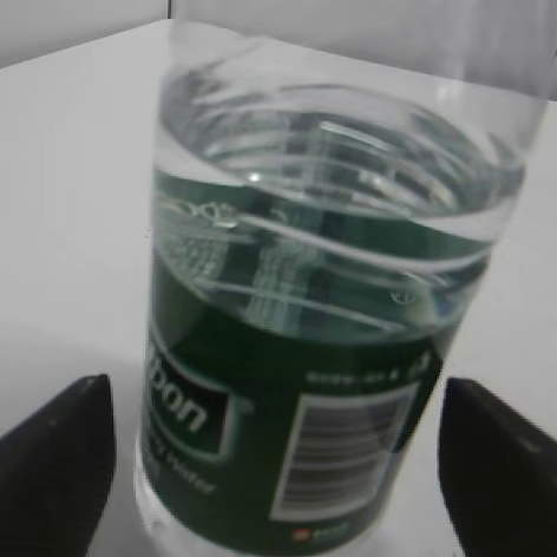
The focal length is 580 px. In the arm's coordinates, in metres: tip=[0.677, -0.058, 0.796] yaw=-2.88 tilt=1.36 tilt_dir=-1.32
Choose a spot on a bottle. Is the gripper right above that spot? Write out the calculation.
Bottle: pixel (318, 342)
Going straight down, the gripper lands at: (259, 530)
Error right in the image ≈ 0.002 m
Error up in the image ≈ -0.018 m, ignoring height (the point only appears above the landing spot because of the viewpoint)
Image right, in the arm's axes = (cos(yaw), sin(yaw)) = (cos(-2.88), sin(-2.88)) = (-0.966, -0.259)
Image up, in the arm's axes = (-sin(yaw), cos(yaw)) = (0.259, -0.966)
Move = error right × image right + error up × image up = 0.002 × (-0.966, -0.259) + (-0.018) × (0.259, -0.966) = (-0.007, 0.017) m
New position = tip + move = (0.677, -0.058) + (-0.007, 0.017) = (0.670, -0.041) m
Distance to move = √((-0.007)² + 0.017²) = 0.018 m
Lined up (within 0.02 m)? 0.018 < 0.02, so yes
